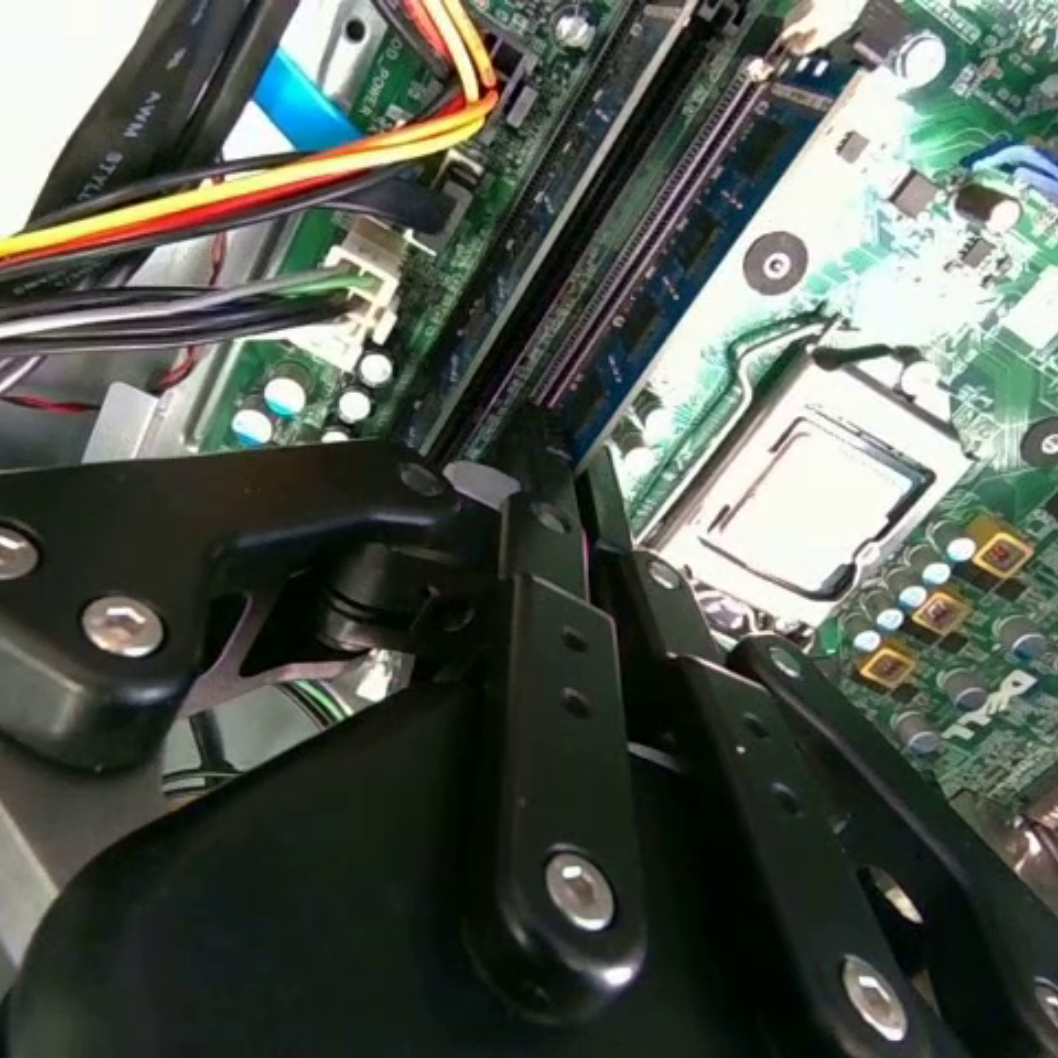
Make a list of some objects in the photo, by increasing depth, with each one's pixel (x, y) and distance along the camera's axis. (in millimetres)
blue cable: [285, 93], 111 mm
blue RAM stick: [768, 137], 139 mm
green motherboard: [541, 76], 140 mm

